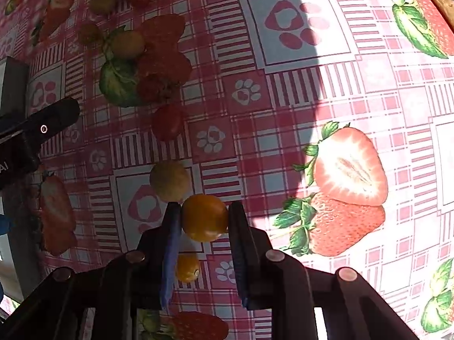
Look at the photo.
**Question:** width of the red tomato at pixel (x=168, y=122)? (Unit: cm) Format: JSON
**Answer:** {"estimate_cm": 2.6}

**Question:** What's the distance to the red tomato at pixel (x=168, y=122) from the camera position? (Unit: cm) Format: JSON
**Answer:** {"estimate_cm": 15.8}

**Question:** If you stretched a string from the small orange tomato at pixel (x=187, y=269) straight to the kiwi at pixel (x=170, y=181), how long would it be? (Unit: cm) Format: JSON
**Answer:** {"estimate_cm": 6.1}

